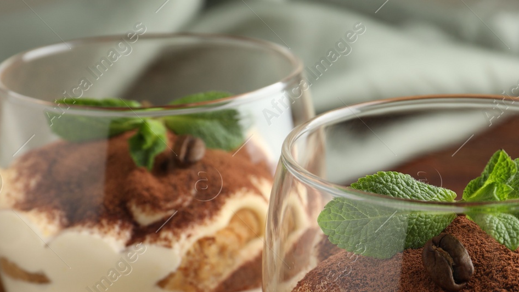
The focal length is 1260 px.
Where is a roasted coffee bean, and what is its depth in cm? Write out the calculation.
Location: (447, 262)
Edges: (434, 237), (461, 287)
Size in the image = √((461 - 434)² + (287 - 237)²) = 57 px
Real size ≈ 1.1 cm
Distance = focal length · real size / size in the image = 1260 · 1.1 / 57 = 24.3 cm
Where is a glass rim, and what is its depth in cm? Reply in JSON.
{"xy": [464, 99], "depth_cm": 28.7}
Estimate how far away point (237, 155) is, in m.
0.324
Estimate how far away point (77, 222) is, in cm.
31.3
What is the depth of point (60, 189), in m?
0.316
